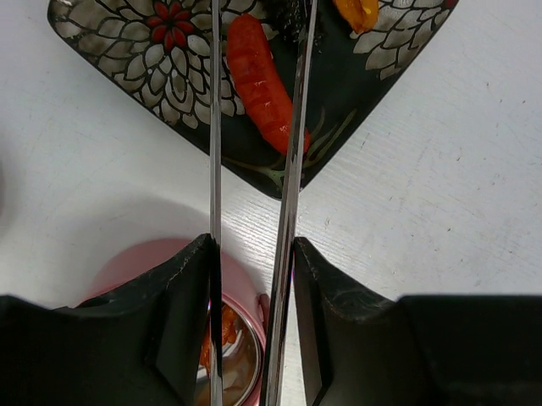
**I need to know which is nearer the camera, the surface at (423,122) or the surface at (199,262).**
surface at (199,262)

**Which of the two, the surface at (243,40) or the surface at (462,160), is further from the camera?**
surface at (462,160)

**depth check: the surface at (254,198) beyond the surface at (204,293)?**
Yes

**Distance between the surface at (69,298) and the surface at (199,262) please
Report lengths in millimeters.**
215

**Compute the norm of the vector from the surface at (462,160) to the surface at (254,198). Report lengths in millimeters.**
176

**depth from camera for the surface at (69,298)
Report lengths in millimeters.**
268

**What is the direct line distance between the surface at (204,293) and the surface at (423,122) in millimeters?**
227

